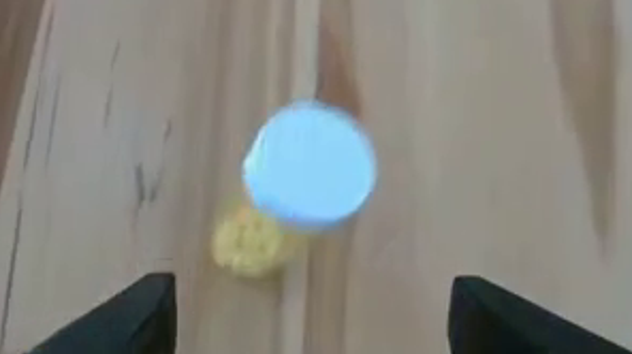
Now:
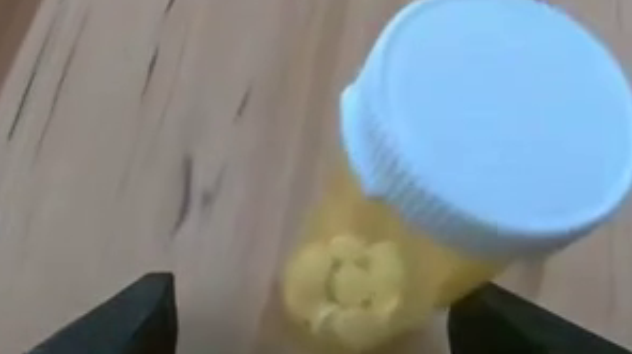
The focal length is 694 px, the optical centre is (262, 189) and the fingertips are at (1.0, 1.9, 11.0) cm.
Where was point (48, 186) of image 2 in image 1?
[55, 195]
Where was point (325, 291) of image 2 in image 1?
[237, 244]
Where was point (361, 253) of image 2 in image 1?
[256, 220]
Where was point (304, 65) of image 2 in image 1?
[206, 97]
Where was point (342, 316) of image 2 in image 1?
[248, 257]
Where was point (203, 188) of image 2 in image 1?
[150, 185]
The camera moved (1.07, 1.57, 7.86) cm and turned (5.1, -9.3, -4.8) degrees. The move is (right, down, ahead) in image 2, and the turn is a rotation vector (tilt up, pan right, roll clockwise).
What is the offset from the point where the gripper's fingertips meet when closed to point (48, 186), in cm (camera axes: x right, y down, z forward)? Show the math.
In image 1: (55, 195)
Lens distortion: small
With the camera's turn undone = (55, 195) rotated by (-5.1, 9.3, 4.8) degrees = (170, 244)
Disparity in x = 170 - 48 = 122 px
Pixels from centre = 170 - 262 = -92 px
Depth = (focal length * move right - pixels from centre * move ahead) / disparity = (694 * 1.07 - (-92) * 7.86) / 122 = (742.58 - (-723.12)) / 122 = 1465.7 / 122 = 12.0 cm
Right of the camera = (x - centre x) * depth / focal length = (48 - 262) * 12.0 / 694 = -3.7 cm
Down from the camera = (y - centre y) * depth / focal length = (186 - 189) * 12.0 / 694 = -0.1 cm
From the fingertips = (right, down, depth) - fingertips = (-3.7, -0.1, 12.0) - (1.0, 1.9, 11.0) = (-4.7, -2.0, 1.0) cm
Would closing now pinch that exact spot? no
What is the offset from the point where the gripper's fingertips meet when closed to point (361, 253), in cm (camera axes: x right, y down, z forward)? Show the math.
In image 1: (256, 220)
Lens distortion: small
With the camera's turn undone = (256, 220) rotated by (-5.1, 9.3, 4.8) degrees = (365, 287)
Disparity in y = 287 - 253 = 34 px
Pixels from centre = 287 - 189 = 98 px
Depth = (focal length * move down - pixels from centre * move ahead) / disparity = (694 * 1.57 - 98 * 7.86) / 34 = (1089.58 - 770.28) / 34 = 319.3 / 34 = 9.4 cm
Right of the camera = (x - centre x) * depth / focal length = (361 - 262) * 9.4 / 694 = 1.3 cm
Down from the camera = (y - centre y) * depth / focal length = (253 - 189) * 9.4 / 694 = 0.9 cm
From the fingertips = (right, down, depth) - fingertips = (1.3, 0.9, 9.4) - (1.0, 1.9, 11.0) = (0.3, -1.0, -1.6) cm
Would closing now pinch that exact spot? maybe
